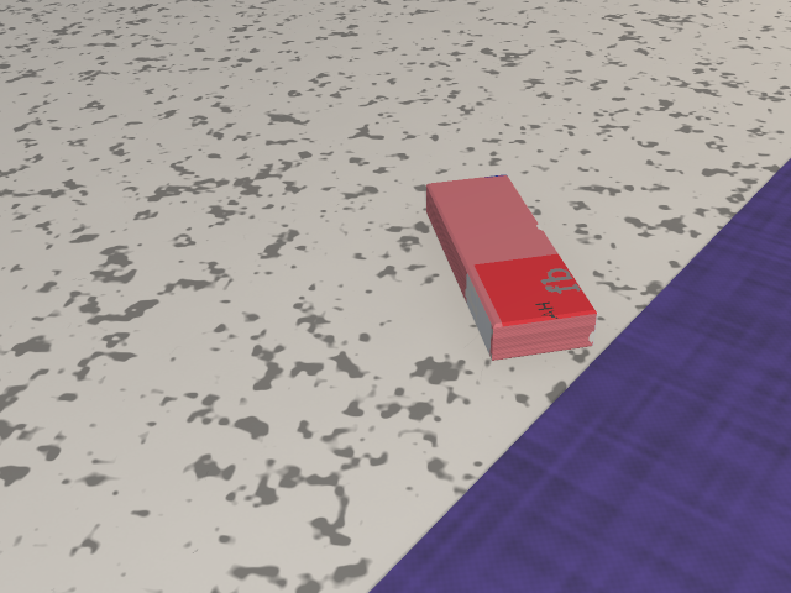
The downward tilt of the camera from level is 35 deg.
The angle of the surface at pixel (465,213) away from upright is 90 deg.
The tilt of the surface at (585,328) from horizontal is 90 deg.
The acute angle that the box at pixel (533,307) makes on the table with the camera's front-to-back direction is 9 deg.
